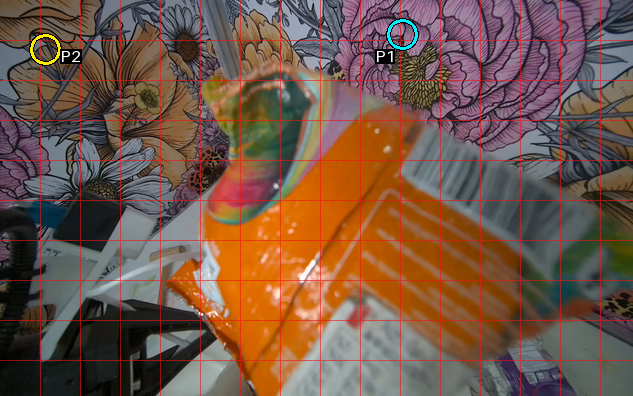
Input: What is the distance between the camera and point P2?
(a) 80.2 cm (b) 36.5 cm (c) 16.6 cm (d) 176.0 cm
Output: b
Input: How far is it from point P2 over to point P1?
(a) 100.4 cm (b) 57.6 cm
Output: b
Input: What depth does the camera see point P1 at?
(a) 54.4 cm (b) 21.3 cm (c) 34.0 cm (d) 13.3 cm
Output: c
